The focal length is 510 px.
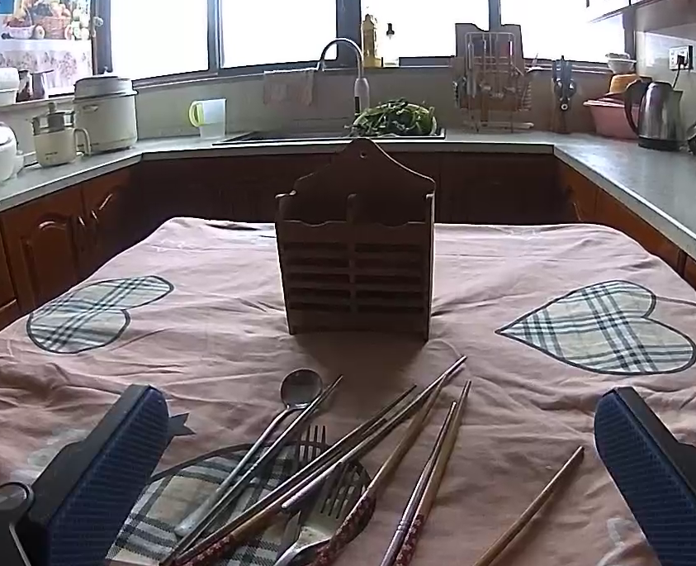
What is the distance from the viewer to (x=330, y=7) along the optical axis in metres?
2.104

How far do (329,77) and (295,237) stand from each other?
1.728m

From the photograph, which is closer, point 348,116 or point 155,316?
point 155,316

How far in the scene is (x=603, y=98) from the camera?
1.695m

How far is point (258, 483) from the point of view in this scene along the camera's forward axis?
31.4 cm

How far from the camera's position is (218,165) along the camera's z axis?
65.65 inches

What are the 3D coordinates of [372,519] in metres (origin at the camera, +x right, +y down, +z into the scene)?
(0.013, 0.141, 0.281)

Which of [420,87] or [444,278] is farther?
[420,87]

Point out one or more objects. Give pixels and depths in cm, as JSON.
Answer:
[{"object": "fork", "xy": [300, 509], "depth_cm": 28.9}, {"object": "wooden utensil holder", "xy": [355, 244], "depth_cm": 46.7}, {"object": "spoon", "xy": [302, 386], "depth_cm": 41.1}]

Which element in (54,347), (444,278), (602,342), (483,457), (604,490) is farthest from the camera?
(444,278)

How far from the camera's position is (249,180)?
1666 millimetres

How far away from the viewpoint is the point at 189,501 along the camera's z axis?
0.296 metres

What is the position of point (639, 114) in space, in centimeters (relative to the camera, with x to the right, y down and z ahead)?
(95.8, -54.2, 141.0)

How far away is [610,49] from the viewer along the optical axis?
1.895 metres

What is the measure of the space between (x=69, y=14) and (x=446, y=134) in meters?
1.950

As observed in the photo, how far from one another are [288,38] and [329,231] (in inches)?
81.36

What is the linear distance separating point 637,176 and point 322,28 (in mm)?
1709

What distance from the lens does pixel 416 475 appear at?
312mm
